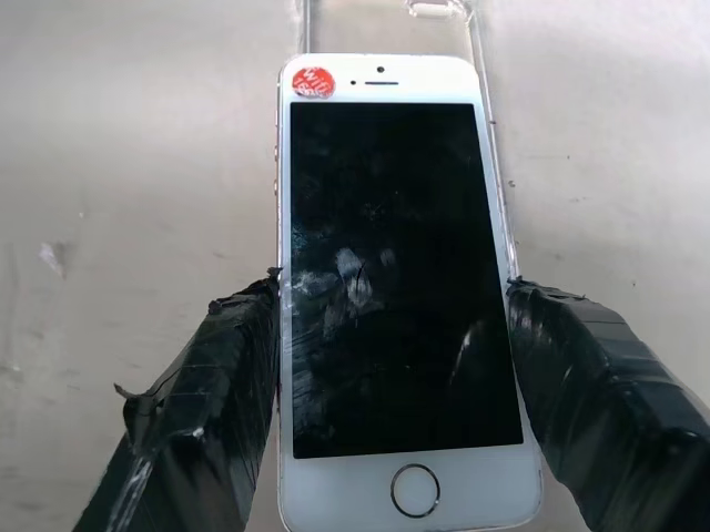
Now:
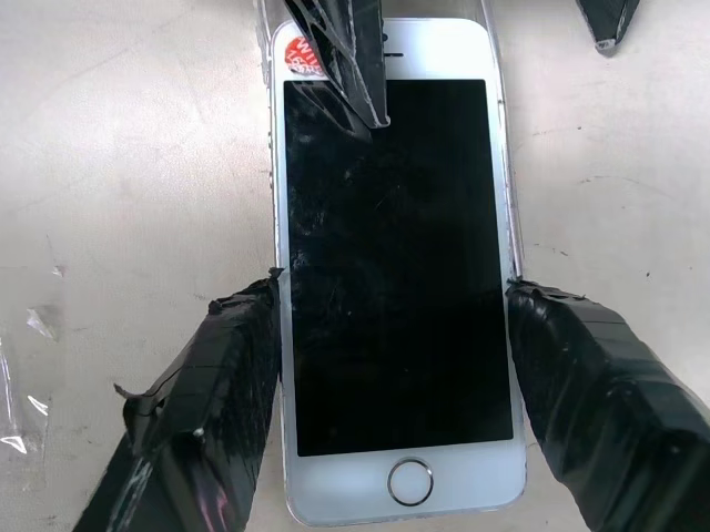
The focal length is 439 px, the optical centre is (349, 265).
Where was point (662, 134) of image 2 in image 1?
[638, 169]
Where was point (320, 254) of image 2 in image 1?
moved
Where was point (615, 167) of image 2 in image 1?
[600, 190]
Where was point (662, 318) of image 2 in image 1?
[651, 327]
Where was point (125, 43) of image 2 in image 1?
[184, 43]
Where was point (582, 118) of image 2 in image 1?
[571, 147]
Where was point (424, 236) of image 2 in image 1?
moved
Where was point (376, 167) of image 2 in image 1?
moved
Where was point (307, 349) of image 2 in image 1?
moved
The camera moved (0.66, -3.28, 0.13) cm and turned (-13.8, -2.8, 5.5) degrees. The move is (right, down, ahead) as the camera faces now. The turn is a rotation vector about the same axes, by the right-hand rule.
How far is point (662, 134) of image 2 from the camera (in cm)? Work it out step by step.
Same point in image 1: (638, 169)
Lens distortion: small
Without the rotation = (638, 169) rotated by (13.8, 2.8, -5.5) degrees = (683, 10)
Shift in y = 10 - 134 = -124 px
Pixels from centre = 10 - 265 = -255 px
Depth = (focal length * move down - pixels from centre * move ahead) / shift = (439 * (-3.28) - (-255) * 0.13) / (-124) = (-1439.92 - (-33.15)) / (-124) = -1406.77 / (-124) = 11.3 cm
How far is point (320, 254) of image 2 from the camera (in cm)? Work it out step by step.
Same point in image 1: it moved, so can't triangulate
Depth: about 9.9 cm
